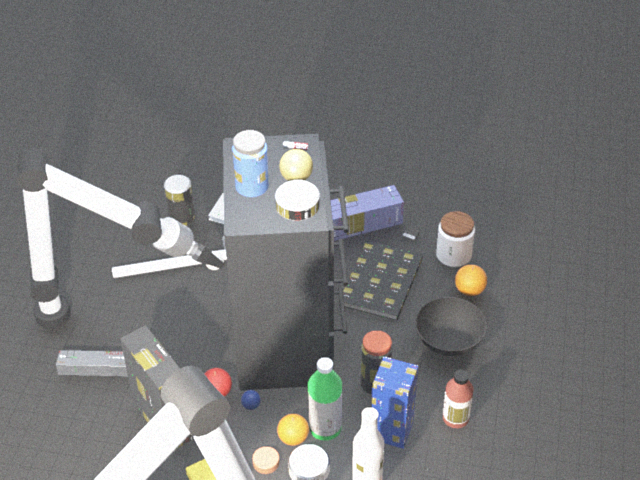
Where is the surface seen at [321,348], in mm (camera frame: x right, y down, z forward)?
(3, 230, 2404)

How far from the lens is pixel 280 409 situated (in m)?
2.451

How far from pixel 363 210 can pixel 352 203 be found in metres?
0.037

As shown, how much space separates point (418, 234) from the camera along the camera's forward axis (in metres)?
2.815

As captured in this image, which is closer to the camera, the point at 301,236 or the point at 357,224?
the point at 301,236

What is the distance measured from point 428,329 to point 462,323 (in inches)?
3.18

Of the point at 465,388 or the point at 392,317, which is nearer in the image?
the point at 465,388

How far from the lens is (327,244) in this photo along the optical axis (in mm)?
2184

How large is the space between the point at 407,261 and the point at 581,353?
0.467 meters

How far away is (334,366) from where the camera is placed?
253.3 centimetres

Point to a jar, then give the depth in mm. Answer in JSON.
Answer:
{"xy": [250, 163], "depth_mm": 2157}

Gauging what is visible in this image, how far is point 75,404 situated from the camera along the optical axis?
2.465 metres

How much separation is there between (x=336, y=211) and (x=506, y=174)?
1.654 feet

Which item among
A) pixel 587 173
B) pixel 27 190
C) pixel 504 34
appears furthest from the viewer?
pixel 504 34

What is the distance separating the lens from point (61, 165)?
3022 mm

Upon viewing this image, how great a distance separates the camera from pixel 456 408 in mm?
2364

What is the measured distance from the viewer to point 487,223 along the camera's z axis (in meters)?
2.852

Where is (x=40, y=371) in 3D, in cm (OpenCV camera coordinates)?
(-62.4, 29.3, 253.0)
